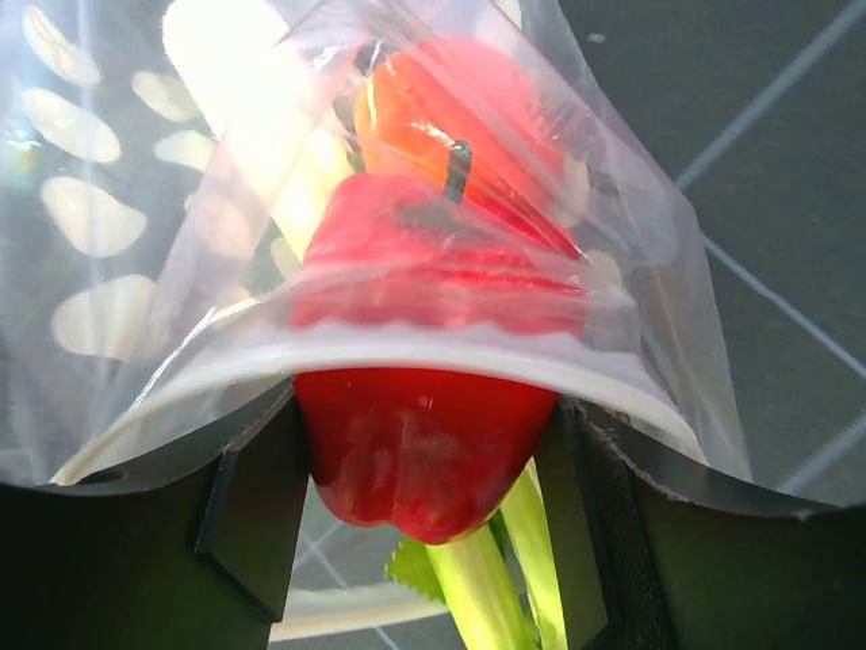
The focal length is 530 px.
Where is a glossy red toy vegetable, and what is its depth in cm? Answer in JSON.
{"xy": [421, 454], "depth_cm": 11.2}
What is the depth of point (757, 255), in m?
0.201
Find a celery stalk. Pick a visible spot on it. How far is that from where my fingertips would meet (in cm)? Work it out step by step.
Where the fingertips would meet: at (425, 388), depth ≈ 14.9 cm
Celery stalk: at (494, 584), depth ≈ 15.9 cm
Ahead = object depth − fingertip depth = 15.9 − 14.9 = 1.0 cm
Right of the fingertips ≈ 2.1 cm
Down from the fingertips ≈ 6.1 cm
Straight-line distance = √(ahead² + right² + down²) = √(1.0² + 2.1² + 6.1²) = 6.5 cm
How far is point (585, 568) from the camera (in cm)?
9.9
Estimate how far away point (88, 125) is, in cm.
28.4
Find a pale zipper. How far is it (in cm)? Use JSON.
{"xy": [407, 355], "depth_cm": 10.1}
